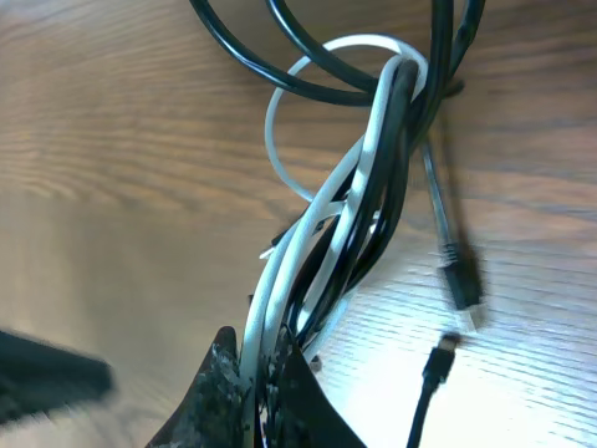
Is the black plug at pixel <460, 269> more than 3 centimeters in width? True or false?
false

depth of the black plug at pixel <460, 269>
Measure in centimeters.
19.7 centimeters

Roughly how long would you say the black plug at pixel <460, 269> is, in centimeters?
4.3 centimeters

